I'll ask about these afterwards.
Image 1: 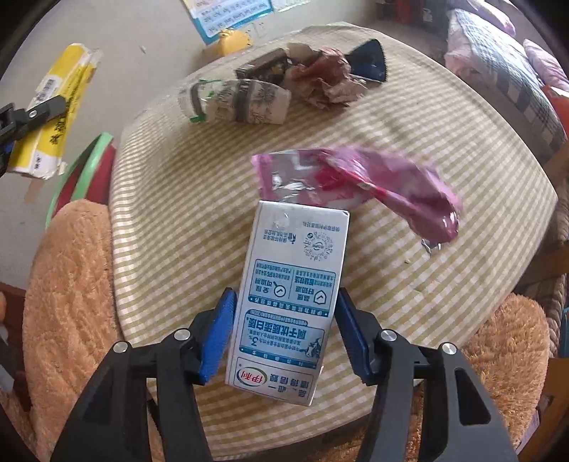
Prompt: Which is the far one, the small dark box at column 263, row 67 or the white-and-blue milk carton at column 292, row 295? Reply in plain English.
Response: Checking the small dark box at column 263, row 67 against the white-and-blue milk carton at column 292, row 295, the farther from the camera turns out to be the small dark box.

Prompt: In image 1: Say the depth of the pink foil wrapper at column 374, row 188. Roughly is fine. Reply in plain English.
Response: Seen from the camera, the pink foil wrapper at column 374, row 188 lies at a depth of 118 mm.

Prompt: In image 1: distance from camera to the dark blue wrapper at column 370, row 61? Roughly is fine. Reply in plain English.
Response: Along the camera's viewing axis, the dark blue wrapper at column 370, row 61 is 173 mm out.

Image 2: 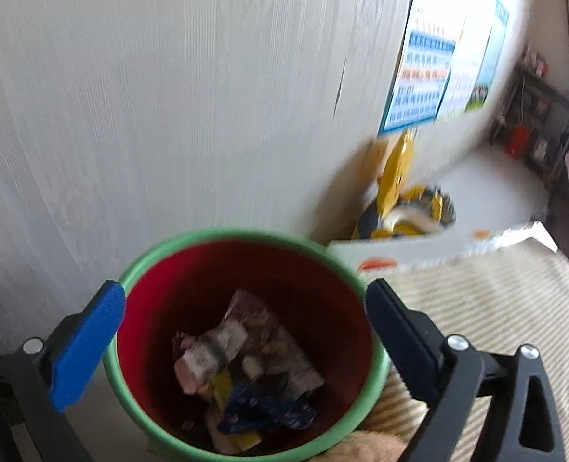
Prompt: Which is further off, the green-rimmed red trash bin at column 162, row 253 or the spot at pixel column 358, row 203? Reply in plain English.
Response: Seen from the camera, of the green-rimmed red trash bin at column 162, row 253 and the spot at pixel column 358, row 203 the further one is the spot at pixel column 358, row 203.

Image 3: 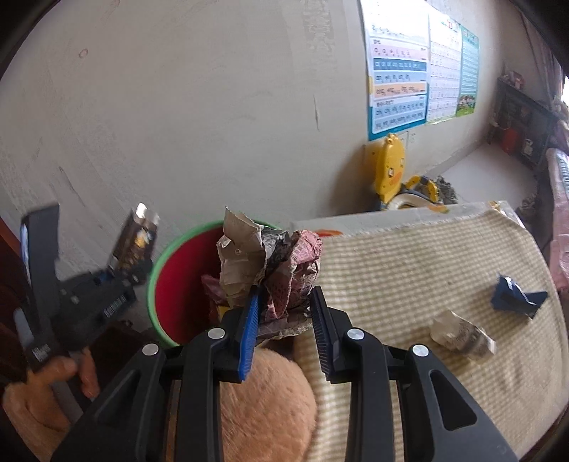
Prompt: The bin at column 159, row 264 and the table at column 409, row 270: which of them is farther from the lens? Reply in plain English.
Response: Between the table at column 409, row 270 and the bin at column 159, row 264, the one that lies farther from the camera is the bin.

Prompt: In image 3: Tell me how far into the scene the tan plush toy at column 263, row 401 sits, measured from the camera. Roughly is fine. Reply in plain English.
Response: The tan plush toy at column 263, row 401 sits 146 mm from the camera.

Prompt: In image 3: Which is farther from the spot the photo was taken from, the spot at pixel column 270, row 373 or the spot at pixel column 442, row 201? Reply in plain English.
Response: Of the spot at pixel column 270, row 373 and the spot at pixel column 442, row 201, the one with the larger depth is the spot at pixel column 442, row 201.

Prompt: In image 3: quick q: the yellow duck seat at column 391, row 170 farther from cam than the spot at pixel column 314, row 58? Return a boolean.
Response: true

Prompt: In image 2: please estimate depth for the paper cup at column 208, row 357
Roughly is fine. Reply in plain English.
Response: Judging by eye, the paper cup at column 208, row 357 is 284 mm from the camera.

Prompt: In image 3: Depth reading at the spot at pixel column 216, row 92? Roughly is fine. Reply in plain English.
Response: Looking through the camera, the spot at pixel column 216, row 92 is about 343 mm away.

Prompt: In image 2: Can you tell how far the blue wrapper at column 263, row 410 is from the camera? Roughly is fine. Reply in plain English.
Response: The estimated depth of the blue wrapper at column 263, row 410 from the camera is 283 mm.

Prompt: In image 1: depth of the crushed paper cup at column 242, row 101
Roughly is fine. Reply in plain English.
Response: The distance between the lens and the crushed paper cup at column 242, row 101 is 176 mm.

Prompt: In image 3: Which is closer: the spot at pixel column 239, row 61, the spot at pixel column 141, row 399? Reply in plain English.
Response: Of the spot at pixel column 239, row 61 and the spot at pixel column 141, row 399, nearest the camera position is the spot at pixel column 141, row 399.

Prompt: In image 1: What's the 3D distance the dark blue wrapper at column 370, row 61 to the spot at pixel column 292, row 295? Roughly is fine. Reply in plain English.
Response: From the dark blue wrapper at column 370, row 61 to the spot at pixel column 292, row 295 it is 260 mm.

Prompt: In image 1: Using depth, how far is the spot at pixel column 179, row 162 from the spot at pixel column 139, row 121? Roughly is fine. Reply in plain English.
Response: The straight-line distance between the spot at pixel column 179, row 162 and the spot at pixel column 139, row 121 is 188 mm.

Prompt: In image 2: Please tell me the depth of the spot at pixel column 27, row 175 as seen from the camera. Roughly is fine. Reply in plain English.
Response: Along the camera's viewing axis, the spot at pixel column 27, row 175 is 250 mm out.

